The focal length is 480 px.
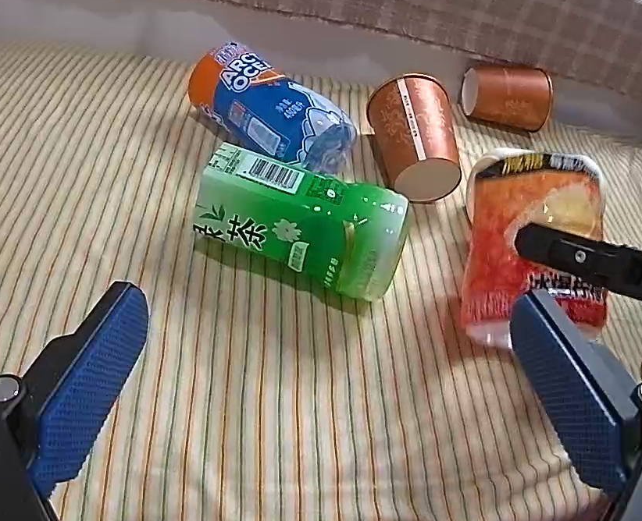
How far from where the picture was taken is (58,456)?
0.07 meters

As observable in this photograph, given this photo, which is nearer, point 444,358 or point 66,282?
point 66,282

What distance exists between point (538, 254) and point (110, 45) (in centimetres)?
42.6

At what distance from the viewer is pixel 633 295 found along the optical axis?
165 mm

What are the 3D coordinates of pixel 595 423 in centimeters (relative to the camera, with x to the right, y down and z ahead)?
(5.0, 3.3, 7.6)

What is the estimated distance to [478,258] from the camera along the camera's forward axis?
0.25 metres

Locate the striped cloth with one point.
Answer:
(25, 212)

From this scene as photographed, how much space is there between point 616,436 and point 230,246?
0.858ft

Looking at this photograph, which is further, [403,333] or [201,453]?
[403,333]

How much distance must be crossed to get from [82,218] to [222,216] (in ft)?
0.33

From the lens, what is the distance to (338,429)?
0.804 ft

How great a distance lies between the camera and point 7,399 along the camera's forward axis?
2.85 inches

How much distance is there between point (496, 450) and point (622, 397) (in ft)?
0.66

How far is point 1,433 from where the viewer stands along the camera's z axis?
65 mm

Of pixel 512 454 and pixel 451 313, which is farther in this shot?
pixel 451 313

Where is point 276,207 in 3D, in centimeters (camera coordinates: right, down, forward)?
(-2.4, -2.9, 26.2)

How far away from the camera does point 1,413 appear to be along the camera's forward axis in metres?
0.07

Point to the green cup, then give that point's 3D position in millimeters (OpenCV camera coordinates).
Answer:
[302, 232], at (-10, -15, 262)

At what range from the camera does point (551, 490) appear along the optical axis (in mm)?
239
